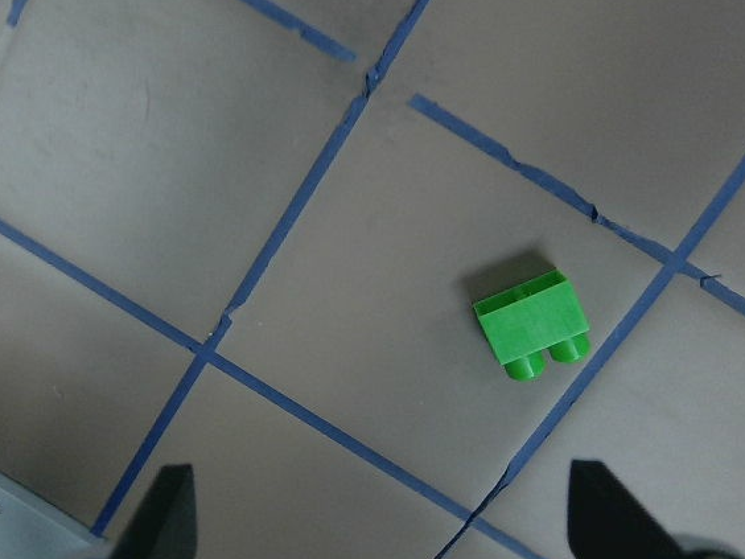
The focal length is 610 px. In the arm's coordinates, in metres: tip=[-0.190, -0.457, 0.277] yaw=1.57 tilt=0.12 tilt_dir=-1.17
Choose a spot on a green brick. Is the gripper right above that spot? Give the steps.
Green brick: at (531, 324)
Spot straight below the gripper: (393, 283)
Error right in the picture ≈ 0.090 m
Error up in the picture ≈ -0.021 m
Picture right, in the arm's axes = (cos(yaw), sin(yaw)) = (cos(1.57), sin(1.57)) = (0.001, 1.000)
Picture up, in the arm's axes = (-sin(yaw), cos(yaw)) = (-1.000, 0.001)
Move = error right · picture right + error up · picture up = 0.090 · (0.001, 1.000) + (-0.021) · (-1.000, 0.001) = (0.021, 0.090) m
Target = tip + move = (-0.190, -0.457) + (0.021, 0.090) = (-0.169, -0.367) m
Length of the move = √(0.021² + 0.090²) = 0.092 m
Lined up (within 0.02 m)? 0.092 ≥ 0.02, so no
